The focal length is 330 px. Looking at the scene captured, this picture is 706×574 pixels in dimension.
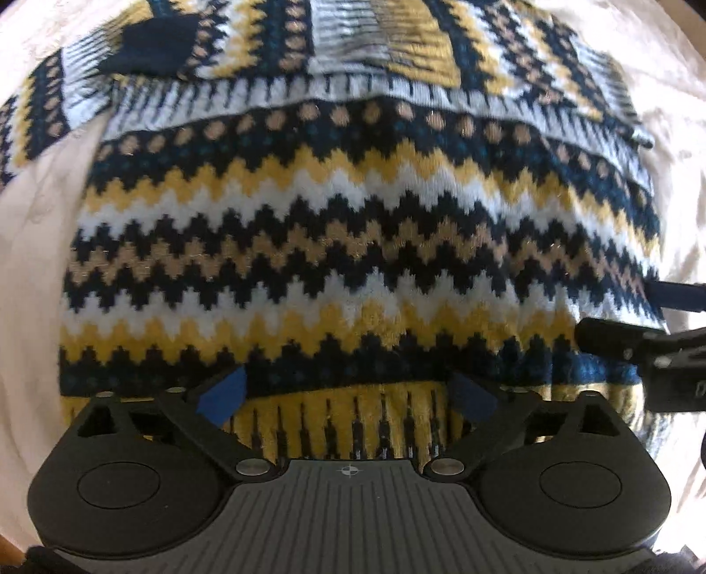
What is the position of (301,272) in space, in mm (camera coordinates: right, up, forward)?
(-20, 9, 134)

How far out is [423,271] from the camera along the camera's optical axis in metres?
0.136

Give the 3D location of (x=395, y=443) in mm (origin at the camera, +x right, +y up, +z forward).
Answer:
(19, -62, 124)

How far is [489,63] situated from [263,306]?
20.1cm

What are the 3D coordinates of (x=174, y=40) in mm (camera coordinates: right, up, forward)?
(-116, 166, 142)

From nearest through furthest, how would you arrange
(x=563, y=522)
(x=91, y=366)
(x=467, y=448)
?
(x=563, y=522) → (x=467, y=448) → (x=91, y=366)

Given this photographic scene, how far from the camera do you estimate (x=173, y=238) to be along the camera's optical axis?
13.1cm

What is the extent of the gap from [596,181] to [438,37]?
13.6 centimetres

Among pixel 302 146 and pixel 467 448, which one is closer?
pixel 467 448

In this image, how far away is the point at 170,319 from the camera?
0.415 ft

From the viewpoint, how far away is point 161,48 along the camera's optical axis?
5.52 inches

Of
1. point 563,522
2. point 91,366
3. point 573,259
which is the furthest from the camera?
point 573,259

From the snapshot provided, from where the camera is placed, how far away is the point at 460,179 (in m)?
0.139

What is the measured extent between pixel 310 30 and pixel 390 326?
0.609 ft

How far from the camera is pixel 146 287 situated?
0.417 feet

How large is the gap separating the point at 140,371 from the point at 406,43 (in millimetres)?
230

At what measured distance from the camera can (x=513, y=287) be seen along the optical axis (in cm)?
13.5

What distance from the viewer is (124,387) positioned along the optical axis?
11.8 cm

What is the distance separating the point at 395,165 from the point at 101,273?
0.493ft

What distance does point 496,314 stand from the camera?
0.432 ft

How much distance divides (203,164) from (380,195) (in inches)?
3.39

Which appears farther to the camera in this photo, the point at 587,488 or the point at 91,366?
the point at 91,366
